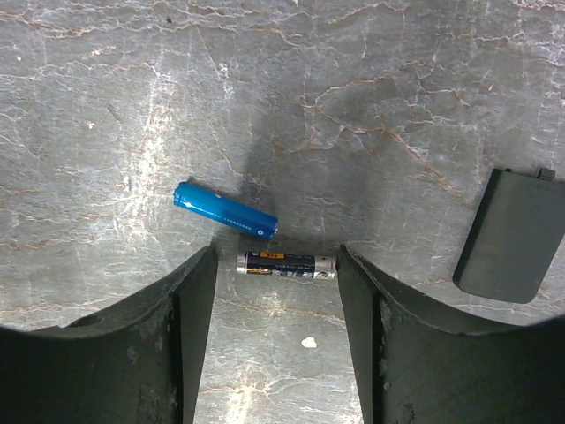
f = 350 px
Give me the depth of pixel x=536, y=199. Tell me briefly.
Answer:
I'd estimate 14.2 cm.
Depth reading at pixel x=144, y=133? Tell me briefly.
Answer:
Pixel x=144, y=133 sits about 13.8 cm away.
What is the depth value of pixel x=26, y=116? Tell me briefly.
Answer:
Roughly 13.5 cm.
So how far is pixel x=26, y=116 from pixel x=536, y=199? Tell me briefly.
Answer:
Just about 21.0 cm.
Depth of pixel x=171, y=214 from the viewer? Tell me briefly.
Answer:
Roughly 14.7 cm.
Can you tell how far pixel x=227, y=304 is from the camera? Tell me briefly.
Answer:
16.0 cm or so.
